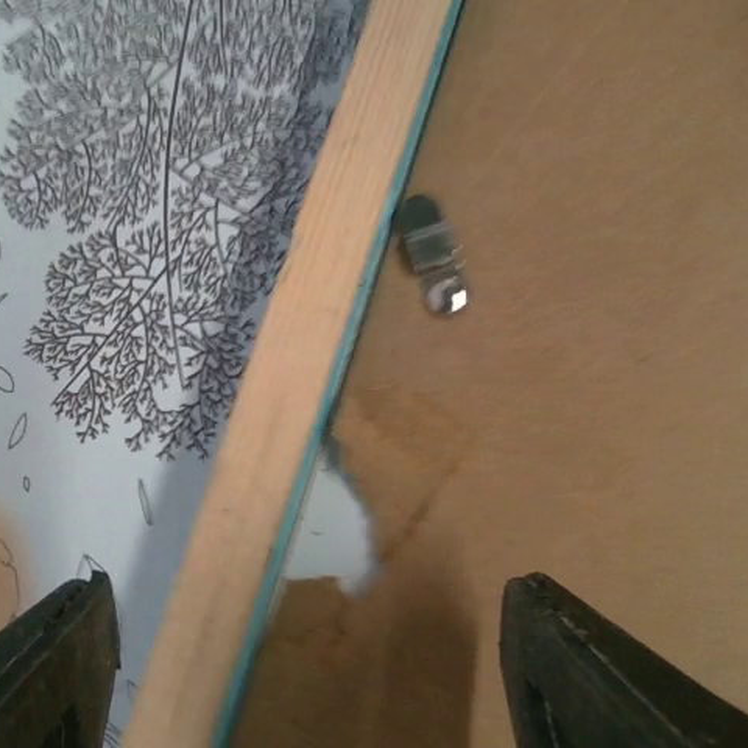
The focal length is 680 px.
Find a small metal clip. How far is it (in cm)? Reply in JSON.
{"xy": [430, 245], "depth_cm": 12.0}
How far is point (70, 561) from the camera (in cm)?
13.4
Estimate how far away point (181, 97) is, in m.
0.15
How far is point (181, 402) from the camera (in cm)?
13.6
